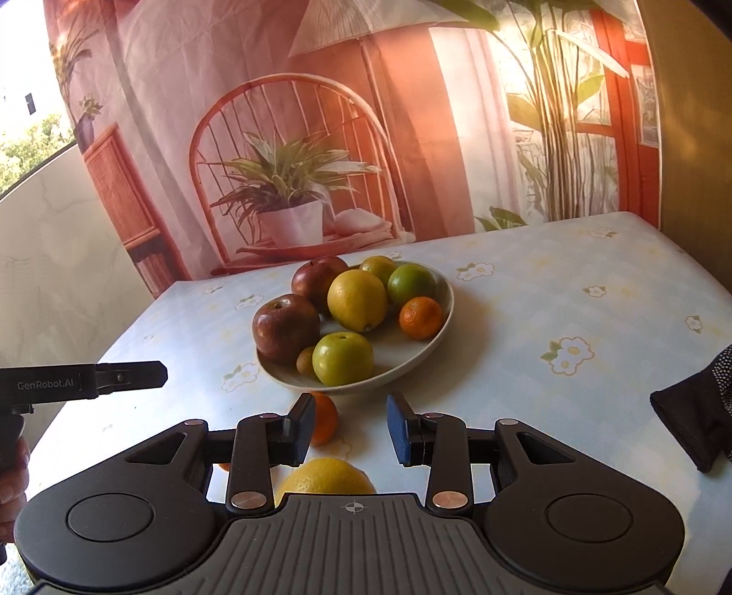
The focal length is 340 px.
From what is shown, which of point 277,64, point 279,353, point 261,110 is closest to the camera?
point 279,353

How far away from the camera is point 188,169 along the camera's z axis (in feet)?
2.006

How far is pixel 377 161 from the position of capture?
20.93 inches

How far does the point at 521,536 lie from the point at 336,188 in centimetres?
59.6

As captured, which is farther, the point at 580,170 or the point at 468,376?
the point at 580,170

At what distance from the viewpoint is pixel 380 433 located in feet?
0.793

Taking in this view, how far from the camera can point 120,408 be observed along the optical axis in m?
0.363

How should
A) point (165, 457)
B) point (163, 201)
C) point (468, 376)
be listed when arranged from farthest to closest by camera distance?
point (163, 201) > point (468, 376) > point (165, 457)

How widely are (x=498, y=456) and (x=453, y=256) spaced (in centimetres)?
37.3

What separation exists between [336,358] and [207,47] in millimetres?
602

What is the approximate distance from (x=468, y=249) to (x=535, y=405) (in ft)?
0.854

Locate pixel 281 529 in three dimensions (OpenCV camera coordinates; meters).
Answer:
(-0.011, 0.036, 0.050)

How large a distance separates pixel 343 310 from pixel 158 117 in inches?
24.05

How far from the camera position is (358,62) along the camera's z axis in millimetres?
427

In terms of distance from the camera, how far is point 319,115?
0.497 metres

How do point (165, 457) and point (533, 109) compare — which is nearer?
point (165, 457)

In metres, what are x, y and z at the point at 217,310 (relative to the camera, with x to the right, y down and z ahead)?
(-0.200, -0.014, 0.497)

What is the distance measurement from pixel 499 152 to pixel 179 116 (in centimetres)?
60.1

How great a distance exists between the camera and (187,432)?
0.081 metres

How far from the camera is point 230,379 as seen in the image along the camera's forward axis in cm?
34.5

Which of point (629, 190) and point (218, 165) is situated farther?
point (218, 165)

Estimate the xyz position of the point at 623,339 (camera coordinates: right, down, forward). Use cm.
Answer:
(23.3, 1.7, 22.2)

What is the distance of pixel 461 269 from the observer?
387mm
